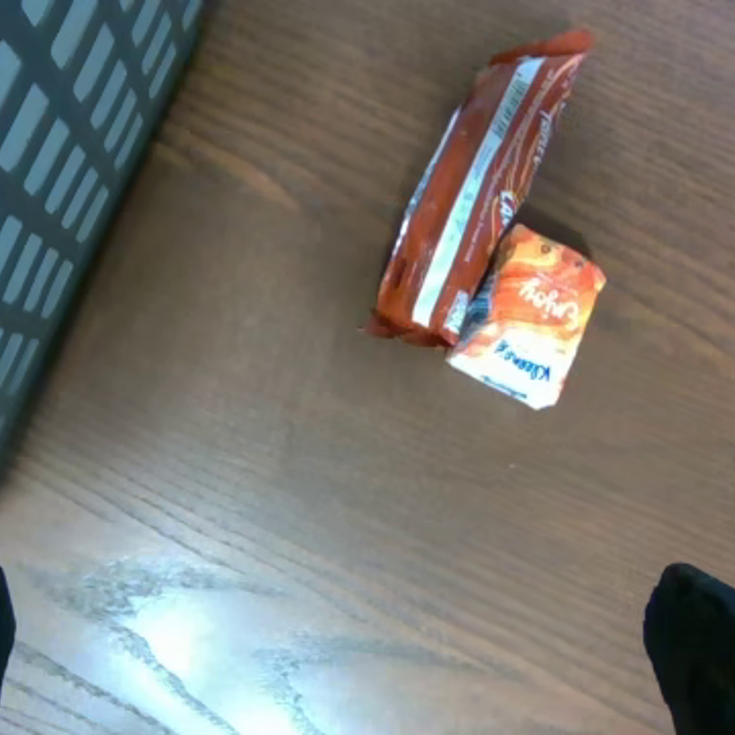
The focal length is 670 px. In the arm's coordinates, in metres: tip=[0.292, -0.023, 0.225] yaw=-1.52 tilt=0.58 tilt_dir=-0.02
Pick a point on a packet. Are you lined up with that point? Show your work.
Packet: at (472, 190)
Going straight down, the gripper lands at: (299, 493)
Offset right in the picture ≈ 0.077 m
Offset up in the picture ≈ 0.142 m
Picture right, in the arm's axes = (cos(yaw), sin(yaw)) = (cos(-1.52), sin(-1.52)) = (0.051, -0.999)
Picture up, in the arm's axes = (-sin(yaw), cos(yaw)) = (0.999, 0.051)
Move = offset right × picture right + offset up × picture up = 0.077 × (0.051, -0.999) + 0.142 × (0.999, 0.051) = (0.146, -0.070) m
New position = tip + move = (0.292, -0.023) + (0.146, -0.070) = (0.438, -0.093) m
Length of the move = √(0.146² + (-0.070)²) = 0.162 m
Lined up (within 0.02 m)? 0.162 ≥ 0.02, so no
